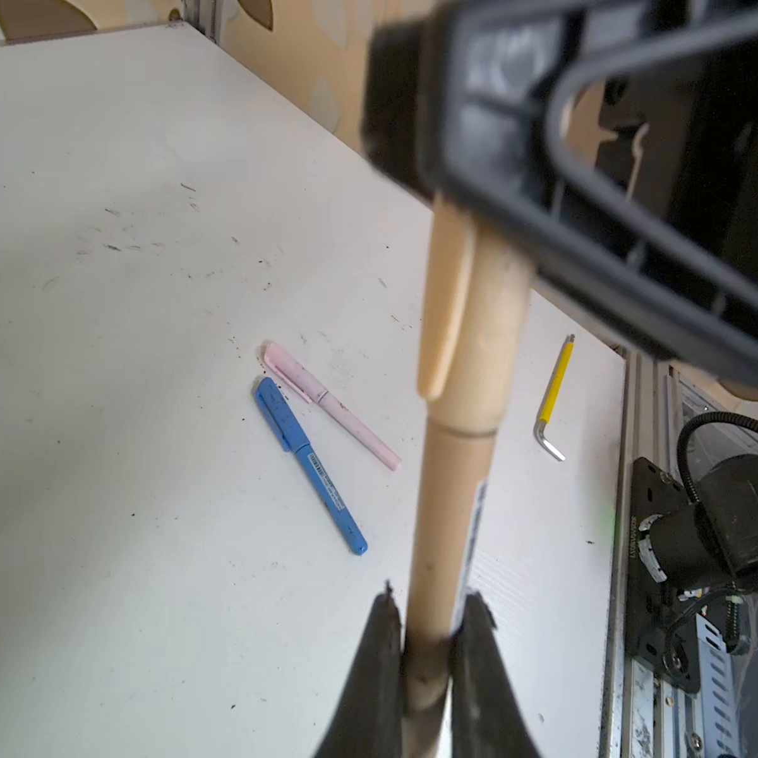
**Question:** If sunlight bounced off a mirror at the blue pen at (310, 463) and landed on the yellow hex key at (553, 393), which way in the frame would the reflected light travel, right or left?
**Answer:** right

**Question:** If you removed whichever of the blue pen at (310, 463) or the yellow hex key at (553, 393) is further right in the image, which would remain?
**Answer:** the blue pen

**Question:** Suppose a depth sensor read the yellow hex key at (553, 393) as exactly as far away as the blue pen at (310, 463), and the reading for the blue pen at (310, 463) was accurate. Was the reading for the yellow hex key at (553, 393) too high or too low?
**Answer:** too low

